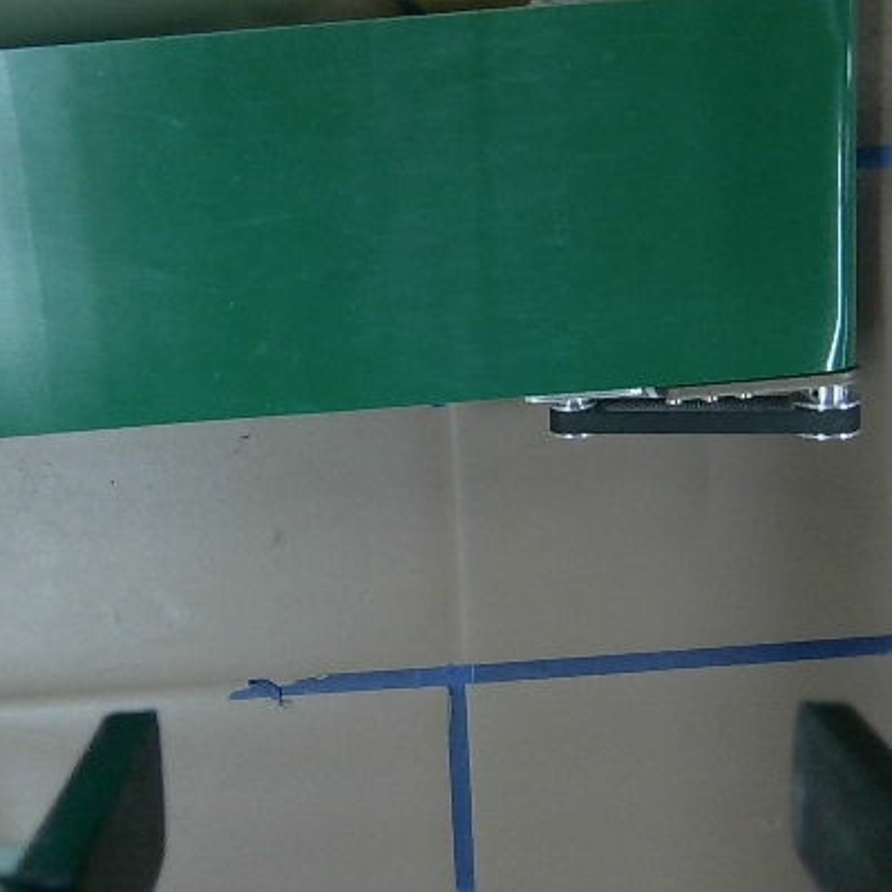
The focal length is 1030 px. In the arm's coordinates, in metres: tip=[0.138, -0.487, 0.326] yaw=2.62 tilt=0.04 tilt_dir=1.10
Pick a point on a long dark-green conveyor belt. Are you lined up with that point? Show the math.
Long dark-green conveyor belt: pixel (573, 204)
Where the gripper would land: (422, 386)
Error right in the image ≈ 0.057 m
Error up in the image ≈ 0.082 m
Image right, in the arm's axes = (cos(yaw), sin(yaw)) = (cos(2.62), sin(2.62)) = (-0.867, 0.498)
Image up, in the arm's axes = (-sin(yaw), cos(yaw)) = (-0.498, -0.867)
Move = error right × image right + error up × image up = 0.057 × (-0.867, 0.498) + 0.082 × (-0.498, -0.867) = (-0.090, -0.043) m
New position = tip + move = (0.138, -0.487) + (-0.090, -0.043) = (0.048, -0.530) m
Distance to move = √((-0.090)² + (-0.043)²) = 0.100 m
Lined up (within 0.02 m)? 0.100 ≥ 0.02, so no
